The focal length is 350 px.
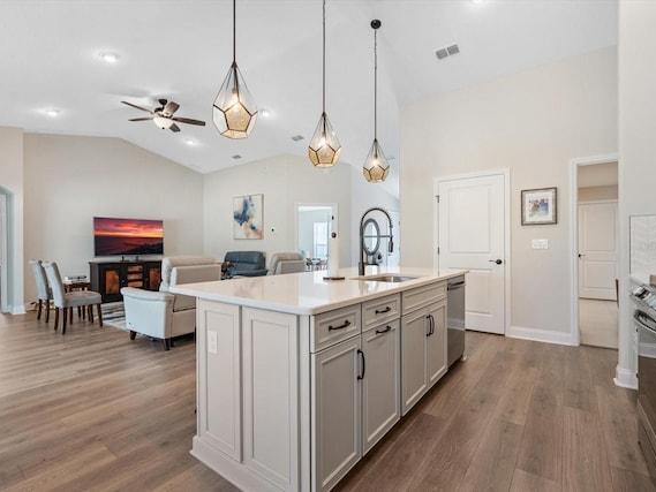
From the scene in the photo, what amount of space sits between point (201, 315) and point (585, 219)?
8103 millimetres

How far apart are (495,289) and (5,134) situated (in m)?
8.04

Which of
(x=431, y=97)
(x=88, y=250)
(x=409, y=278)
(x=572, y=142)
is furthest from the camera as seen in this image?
(x=88, y=250)

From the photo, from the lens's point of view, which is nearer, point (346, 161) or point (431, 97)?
point (431, 97)

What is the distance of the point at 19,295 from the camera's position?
5768mm

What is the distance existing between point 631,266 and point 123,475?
376 centimetres

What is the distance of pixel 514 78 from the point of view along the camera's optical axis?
4.29 m

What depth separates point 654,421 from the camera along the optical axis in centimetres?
175

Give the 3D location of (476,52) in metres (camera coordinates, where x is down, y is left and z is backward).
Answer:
(-2.22, -1.70, -4.06)

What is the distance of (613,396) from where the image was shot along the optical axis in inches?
107

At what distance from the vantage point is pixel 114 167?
7476mm

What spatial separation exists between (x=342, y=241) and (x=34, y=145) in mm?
6534

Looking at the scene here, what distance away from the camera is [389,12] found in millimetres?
3715

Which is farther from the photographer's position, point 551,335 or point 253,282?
point 551,335

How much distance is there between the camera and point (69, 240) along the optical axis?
22.5 ft

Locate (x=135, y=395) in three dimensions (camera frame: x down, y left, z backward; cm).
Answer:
(117, 150, -263)

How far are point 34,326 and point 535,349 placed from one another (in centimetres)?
661

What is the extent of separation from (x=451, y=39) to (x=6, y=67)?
17.3 ft

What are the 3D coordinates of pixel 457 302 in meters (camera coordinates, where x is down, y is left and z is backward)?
(0.52, -1.17, -3.22)

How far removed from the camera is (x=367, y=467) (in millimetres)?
1812

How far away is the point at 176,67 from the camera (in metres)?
4.57

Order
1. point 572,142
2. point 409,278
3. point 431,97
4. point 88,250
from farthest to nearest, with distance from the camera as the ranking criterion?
1. point 88,250
2. point 431,97
3. point 572,142
4. point 409,278

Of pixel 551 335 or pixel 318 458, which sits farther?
pixel 551 335
